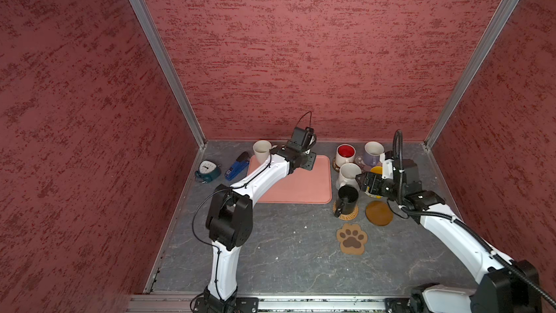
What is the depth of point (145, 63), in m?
0.84
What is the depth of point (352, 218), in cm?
96.2
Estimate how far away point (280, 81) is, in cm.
99.5
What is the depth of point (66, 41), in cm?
56.3
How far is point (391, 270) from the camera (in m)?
0.84
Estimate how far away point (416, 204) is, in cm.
58.7
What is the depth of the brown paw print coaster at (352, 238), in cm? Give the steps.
Edge pixels: (336, 237), (367, 240)
Real size ≈ 11.9 cm
Apparent size = √((367 - 336)² + (240 - 237)²) = 31 px
Focal length ≈ 240 px
Depth = focal length · real size / apparent size = 240 · 11.9 / 31 = 92.1 cm
